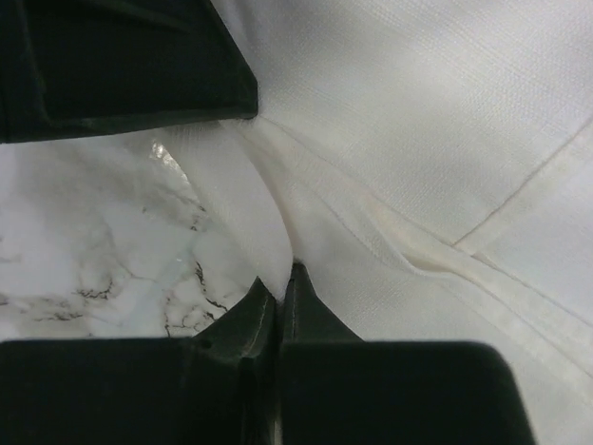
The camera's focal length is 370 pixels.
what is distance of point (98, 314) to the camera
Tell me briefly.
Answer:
About 0.170 metres from the camera.
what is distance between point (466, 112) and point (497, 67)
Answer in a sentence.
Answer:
That's roughly 0.017 metres.
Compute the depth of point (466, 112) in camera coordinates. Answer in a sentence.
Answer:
It's 0.126 metres away.
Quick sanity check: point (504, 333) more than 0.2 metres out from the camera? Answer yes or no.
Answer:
No
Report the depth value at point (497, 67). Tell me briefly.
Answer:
0.121 metres or so.
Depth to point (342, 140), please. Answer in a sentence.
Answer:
The depth is 0.134 metres.
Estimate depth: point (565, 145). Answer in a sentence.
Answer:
I'd say 0.126 metres.
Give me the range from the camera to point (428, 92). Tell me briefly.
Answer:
Depth: 0.126 metres.
